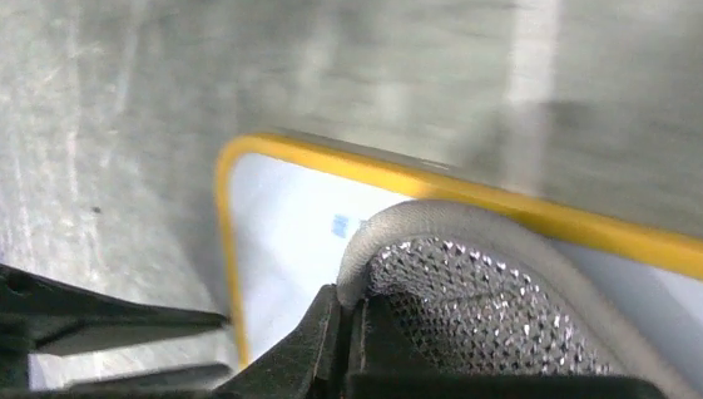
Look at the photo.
Query: Depth to pixel (118, 206), please. A rough figure will do.
Result: 28 cm
Query: Compare the depth of pixel (548, 138) and pixel (10, 364). Which is farther?
Result: pixel (10, 364)
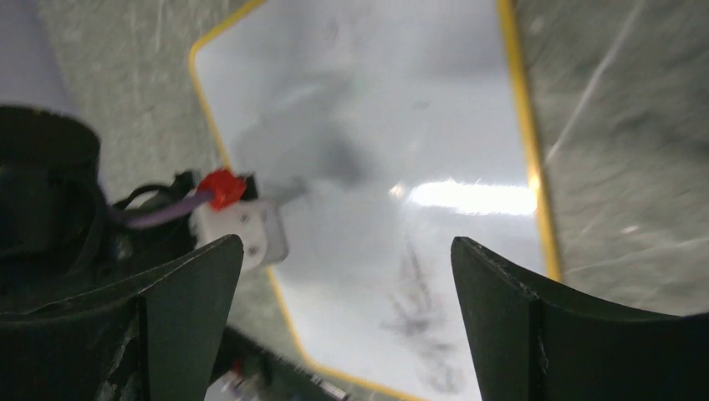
Query: Depth to pixel (617, 291), please. A rough figure will do.
Result: 19 cm
Query: Compare the depth of pixel (18, 179) and pixel (404, 209). Which is farther?
Result: pixel (404, 209)
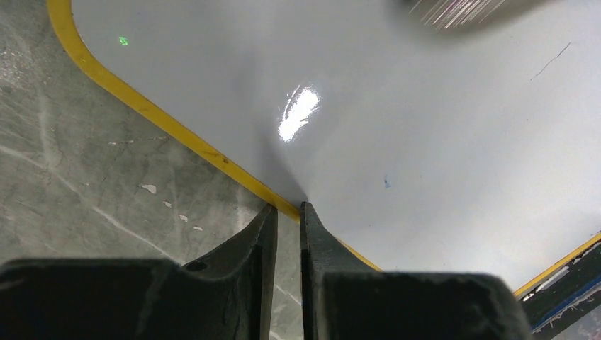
Query: Depth to pixel (284, 295), please. A rough figure will do.
Result: 19 cm
Query: Compare the depth of pixel (393, 74) and pixel (580, 136). Which is farther?
Result: pixel (580, 136)
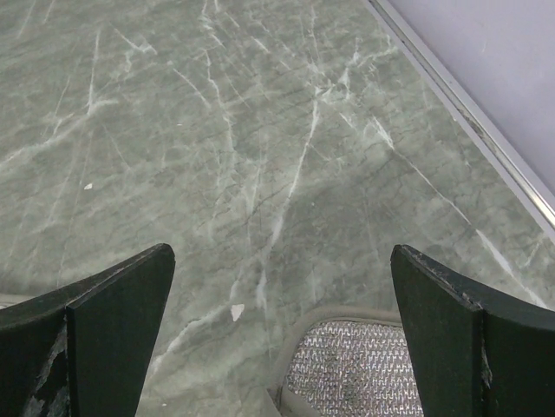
Query: Depth to pixel (348, 151), please. A rough figure will do.
Result: 26 cm
Query: Compare the depth of pixel (92, 39) and pixel (339, 197). Which is farther?
Result: pixel (92, 39)
